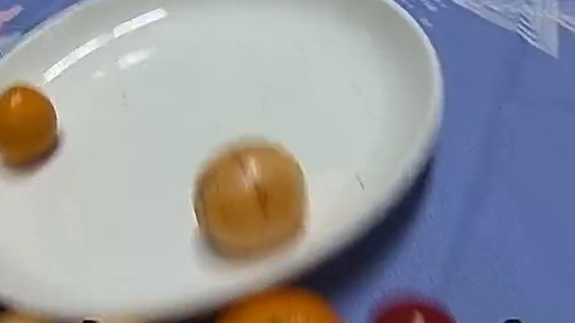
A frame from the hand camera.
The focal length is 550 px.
Does the small round tan fruit at (250, 199) stretch wider than 2 cm?
[A] No
[B] Yes
-> B
Give me the range from the camera to the small round tan fruit at (250, 199).
[A] 12.7 cm
[B] 19.7 cm
[C] 5.3 cm
[D] 8.2 cm
-> B
